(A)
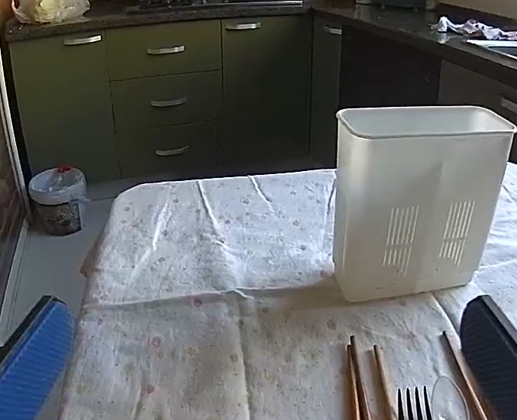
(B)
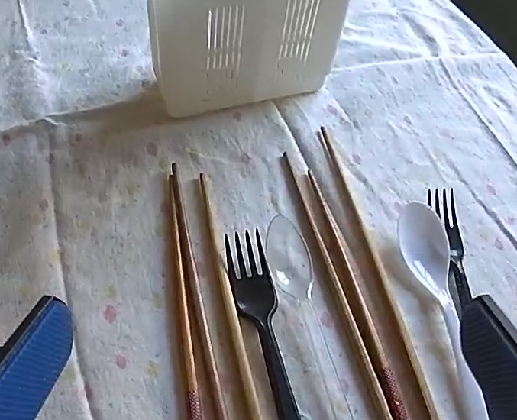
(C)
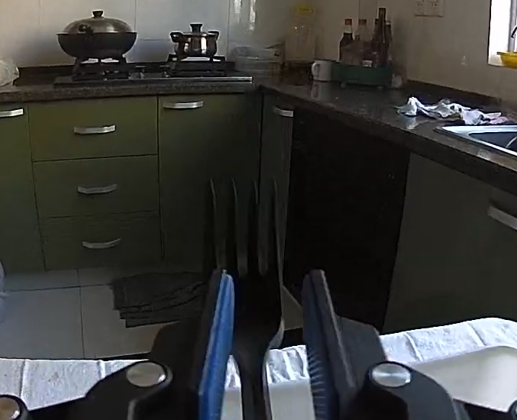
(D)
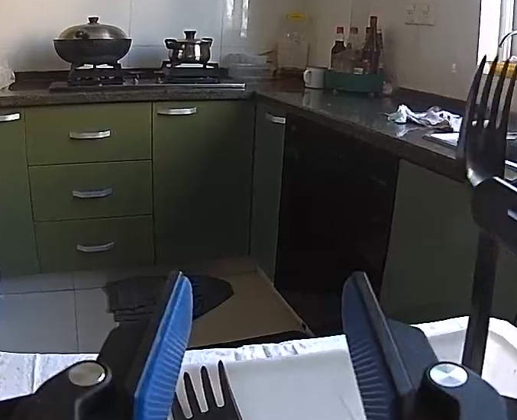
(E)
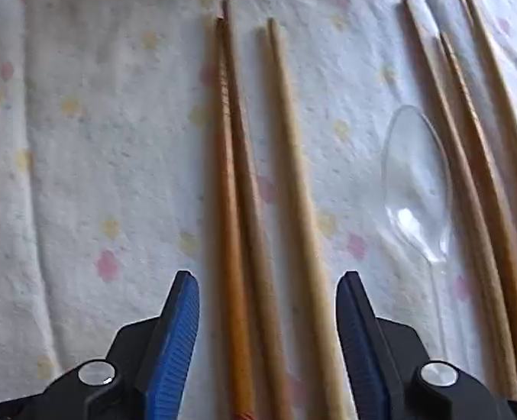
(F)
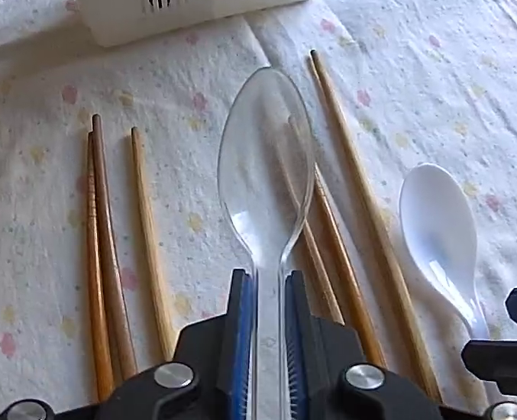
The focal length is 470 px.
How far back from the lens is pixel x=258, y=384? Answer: 17.9 centimeters
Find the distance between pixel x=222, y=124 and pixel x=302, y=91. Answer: 4.4 centimeters
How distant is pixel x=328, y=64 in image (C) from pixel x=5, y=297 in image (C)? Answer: 164.6 centimeters
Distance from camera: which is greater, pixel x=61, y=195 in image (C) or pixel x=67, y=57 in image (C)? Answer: pixel x=67, y=57 in image (C)
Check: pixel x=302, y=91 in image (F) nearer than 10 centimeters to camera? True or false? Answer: false
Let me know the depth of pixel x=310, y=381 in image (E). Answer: 15.4 centimeters
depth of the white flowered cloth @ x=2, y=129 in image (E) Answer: 16.5 centimeters
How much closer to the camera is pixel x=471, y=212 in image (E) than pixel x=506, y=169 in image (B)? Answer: 18.9 centimeters
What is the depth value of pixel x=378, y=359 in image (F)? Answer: 18.0 centimeters
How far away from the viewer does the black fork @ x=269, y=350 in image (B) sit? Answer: 26.1 centimeters
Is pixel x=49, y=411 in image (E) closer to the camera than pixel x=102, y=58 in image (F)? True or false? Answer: true
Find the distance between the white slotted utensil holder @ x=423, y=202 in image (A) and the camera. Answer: 36.2 centimeters
